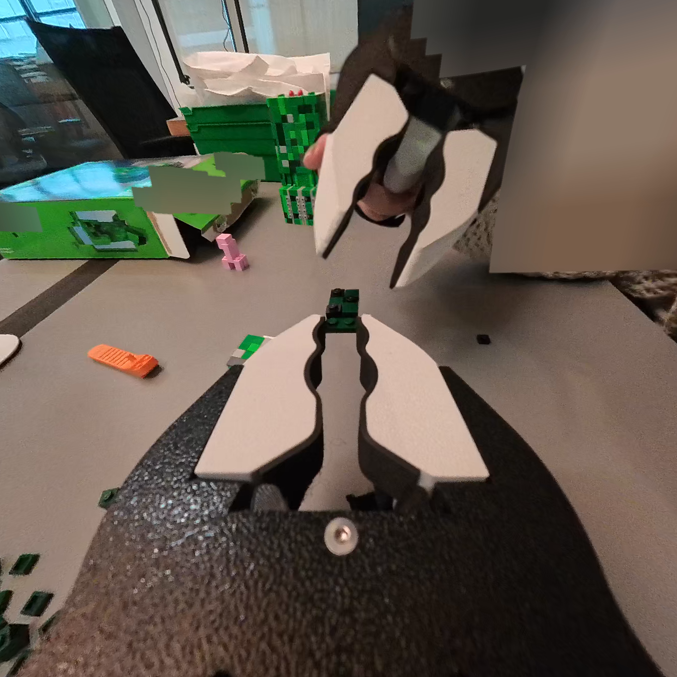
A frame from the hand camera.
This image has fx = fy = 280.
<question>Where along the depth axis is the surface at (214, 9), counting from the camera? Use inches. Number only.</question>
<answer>116.1</answer>
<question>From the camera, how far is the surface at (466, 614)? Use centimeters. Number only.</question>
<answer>4.1</answer>
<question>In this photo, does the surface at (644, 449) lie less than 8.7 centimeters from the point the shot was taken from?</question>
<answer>No.</answer>
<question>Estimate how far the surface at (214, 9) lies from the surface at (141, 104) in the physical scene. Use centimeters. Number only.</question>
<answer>310.8</answer>
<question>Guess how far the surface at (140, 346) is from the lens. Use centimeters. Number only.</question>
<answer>25.5</answer>
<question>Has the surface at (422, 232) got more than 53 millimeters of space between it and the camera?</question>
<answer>Yes.</answer>
